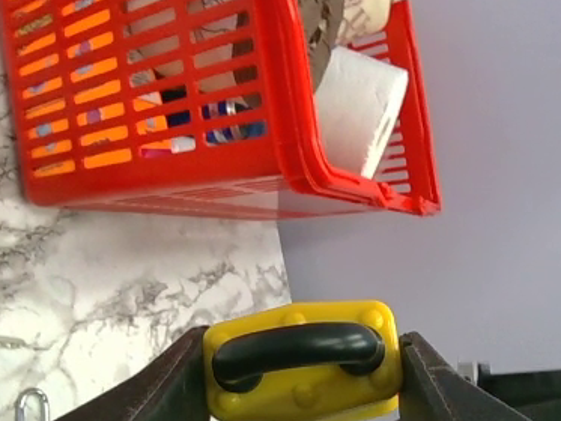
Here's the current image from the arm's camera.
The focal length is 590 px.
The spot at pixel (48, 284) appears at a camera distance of 0.450 metres.
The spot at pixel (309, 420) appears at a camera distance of 0.127 metres.
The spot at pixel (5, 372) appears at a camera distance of 0.399 metres.
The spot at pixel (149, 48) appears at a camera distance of 0.387 metres.
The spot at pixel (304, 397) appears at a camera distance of 0.125 metres.
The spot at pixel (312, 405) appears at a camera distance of 0.125 metres.
